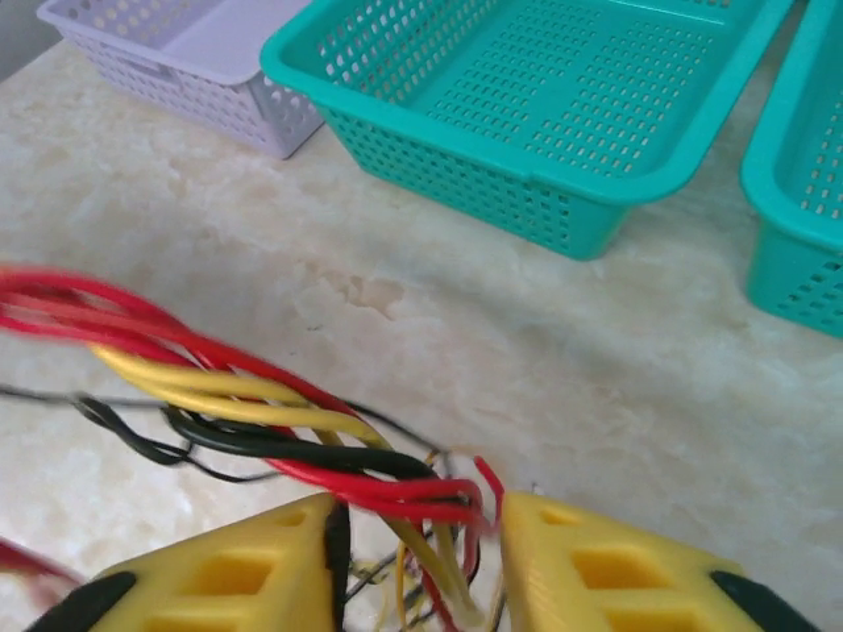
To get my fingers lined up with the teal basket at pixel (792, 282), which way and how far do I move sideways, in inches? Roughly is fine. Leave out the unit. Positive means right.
+7
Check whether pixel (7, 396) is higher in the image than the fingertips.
yes
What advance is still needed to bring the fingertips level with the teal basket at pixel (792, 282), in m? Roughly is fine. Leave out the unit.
0.17
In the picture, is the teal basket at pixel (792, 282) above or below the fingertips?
above
